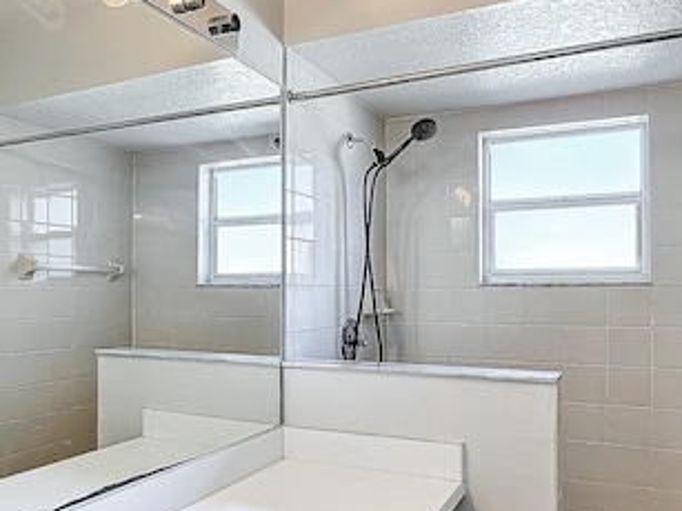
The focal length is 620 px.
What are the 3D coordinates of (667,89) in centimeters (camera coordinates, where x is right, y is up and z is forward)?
(127, 64, 263)

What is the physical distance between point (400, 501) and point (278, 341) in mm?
675

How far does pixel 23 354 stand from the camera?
122cm

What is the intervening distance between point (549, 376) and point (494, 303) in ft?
3.70

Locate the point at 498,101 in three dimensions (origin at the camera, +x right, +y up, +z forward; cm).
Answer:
(66, 65, 277)

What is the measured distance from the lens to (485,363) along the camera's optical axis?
278cm

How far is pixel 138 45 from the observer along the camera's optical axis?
153cm

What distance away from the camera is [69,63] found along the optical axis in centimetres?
133

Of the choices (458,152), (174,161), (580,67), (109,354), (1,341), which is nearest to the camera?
(1,341)

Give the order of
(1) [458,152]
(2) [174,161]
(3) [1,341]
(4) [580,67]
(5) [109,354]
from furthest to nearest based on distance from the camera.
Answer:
1. (1) [458,152]
2. (4) [580,67]
3. (2) [174,161]
4. (5) [109,354]
5. (3) [1,341]

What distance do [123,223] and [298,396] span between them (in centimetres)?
79

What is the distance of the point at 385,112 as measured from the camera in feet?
9.49

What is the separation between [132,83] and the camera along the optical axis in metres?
1.54

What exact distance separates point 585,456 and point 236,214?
5.91 feet

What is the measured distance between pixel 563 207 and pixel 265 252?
142 centimetres

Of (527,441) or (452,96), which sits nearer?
(527,441)

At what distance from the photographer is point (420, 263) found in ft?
9.55

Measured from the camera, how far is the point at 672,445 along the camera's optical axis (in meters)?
2.53

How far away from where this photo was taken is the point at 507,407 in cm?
167

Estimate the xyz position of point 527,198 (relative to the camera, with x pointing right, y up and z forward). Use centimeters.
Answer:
(80, 24, 283)

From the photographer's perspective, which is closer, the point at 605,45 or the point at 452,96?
the point at 605,45

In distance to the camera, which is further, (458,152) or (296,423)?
(458,152)

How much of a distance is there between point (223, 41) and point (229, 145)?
12.3 inches
